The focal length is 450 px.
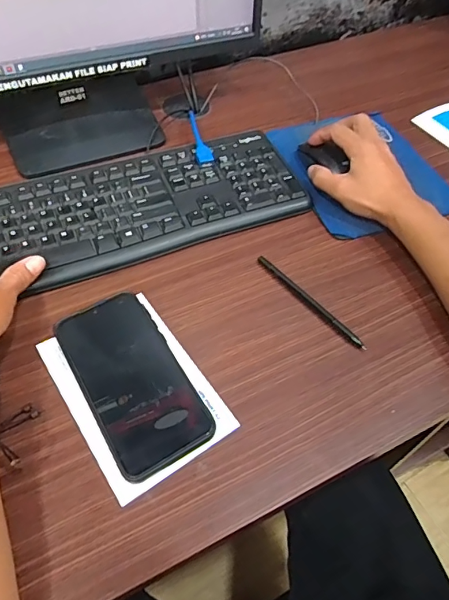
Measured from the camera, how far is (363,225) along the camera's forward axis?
0.501 metres

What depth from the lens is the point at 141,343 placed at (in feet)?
1.293

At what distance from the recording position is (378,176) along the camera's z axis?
0.473 m

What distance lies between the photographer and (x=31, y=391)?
38.1cm

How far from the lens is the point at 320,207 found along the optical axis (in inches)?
20.45

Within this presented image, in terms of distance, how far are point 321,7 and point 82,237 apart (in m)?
0.608

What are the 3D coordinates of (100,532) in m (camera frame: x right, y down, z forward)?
(-0.088, 0.164, 0.320)

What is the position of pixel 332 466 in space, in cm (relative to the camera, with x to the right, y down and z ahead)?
(8.5, 13.1, 35.5)

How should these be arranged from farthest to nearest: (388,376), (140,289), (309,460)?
(140,289) > (388,376) > (309,460)

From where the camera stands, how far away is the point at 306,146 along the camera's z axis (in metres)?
0.551

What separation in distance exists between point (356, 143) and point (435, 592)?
52.9cm

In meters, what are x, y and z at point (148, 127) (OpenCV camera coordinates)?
(-0.101, -0.227, 0.595)

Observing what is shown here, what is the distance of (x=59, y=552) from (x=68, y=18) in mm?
518

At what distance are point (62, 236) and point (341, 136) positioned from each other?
0.322m

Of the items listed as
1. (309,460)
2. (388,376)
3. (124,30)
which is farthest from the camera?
(124,30)

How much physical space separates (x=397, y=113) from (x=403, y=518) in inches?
22.66

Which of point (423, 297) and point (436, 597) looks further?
point (436, 597)

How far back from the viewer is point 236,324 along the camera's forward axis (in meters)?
0.426

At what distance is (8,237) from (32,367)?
0.148 metres

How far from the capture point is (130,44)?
539mm

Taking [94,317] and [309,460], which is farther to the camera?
[94,317]

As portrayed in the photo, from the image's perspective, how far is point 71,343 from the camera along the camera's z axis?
39.5cm
